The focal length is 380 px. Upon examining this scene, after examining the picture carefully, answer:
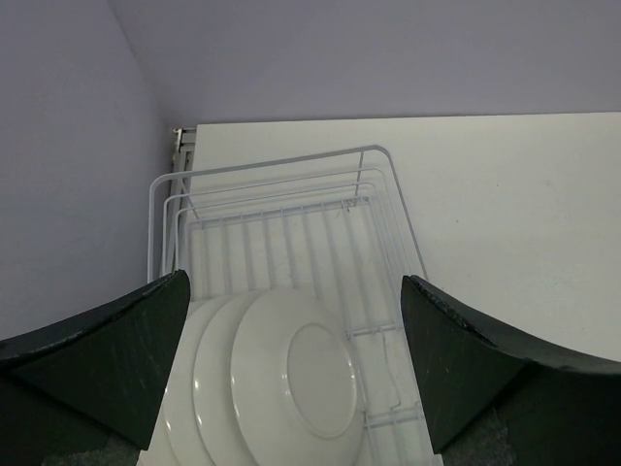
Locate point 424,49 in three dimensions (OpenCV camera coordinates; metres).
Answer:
(0.167, -0.268, 0.546)

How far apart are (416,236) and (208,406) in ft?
1.235

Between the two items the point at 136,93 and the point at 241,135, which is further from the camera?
the point at 241,135

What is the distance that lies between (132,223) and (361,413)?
1.200 ft

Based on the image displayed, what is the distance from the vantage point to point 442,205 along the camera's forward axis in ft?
1.920

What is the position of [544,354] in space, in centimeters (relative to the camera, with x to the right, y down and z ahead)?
(4.5, 2.3, 7.2)

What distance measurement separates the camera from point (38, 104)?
1.074ft

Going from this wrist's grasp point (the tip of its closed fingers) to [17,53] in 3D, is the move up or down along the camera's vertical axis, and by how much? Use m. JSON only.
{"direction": "up", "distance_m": 0.166}

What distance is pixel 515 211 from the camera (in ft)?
1.902

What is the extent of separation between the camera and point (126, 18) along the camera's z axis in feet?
1.595

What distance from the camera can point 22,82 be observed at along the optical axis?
310 mm

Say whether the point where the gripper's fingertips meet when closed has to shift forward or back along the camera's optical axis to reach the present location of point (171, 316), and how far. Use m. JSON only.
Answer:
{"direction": "back", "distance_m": 0.018}

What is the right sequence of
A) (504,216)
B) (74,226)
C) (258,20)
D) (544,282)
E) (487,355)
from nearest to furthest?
(487,355) → (74,226) → (258,20) → (544,282) → (504,216)

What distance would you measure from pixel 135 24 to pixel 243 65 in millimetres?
148

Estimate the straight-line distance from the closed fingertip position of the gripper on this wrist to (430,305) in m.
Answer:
0.055

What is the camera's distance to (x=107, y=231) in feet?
1.413

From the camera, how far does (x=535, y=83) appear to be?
60.6 centimetres

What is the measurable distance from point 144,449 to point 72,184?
336 millimetres

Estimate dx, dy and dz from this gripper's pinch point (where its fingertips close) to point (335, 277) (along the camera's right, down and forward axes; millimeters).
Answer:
(43, 41, 386)

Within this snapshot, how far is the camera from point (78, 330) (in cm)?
8.6

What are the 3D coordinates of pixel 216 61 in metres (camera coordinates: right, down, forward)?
(-0.135, -0.254, 0.551)

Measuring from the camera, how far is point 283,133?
0.648m

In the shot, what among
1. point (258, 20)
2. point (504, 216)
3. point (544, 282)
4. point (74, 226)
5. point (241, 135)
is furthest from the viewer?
point (241, 135)

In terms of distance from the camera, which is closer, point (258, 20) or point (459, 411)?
point (459, 411)

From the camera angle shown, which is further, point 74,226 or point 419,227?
point 419,227

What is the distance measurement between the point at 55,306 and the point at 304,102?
0.463m

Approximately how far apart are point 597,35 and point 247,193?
551 mm
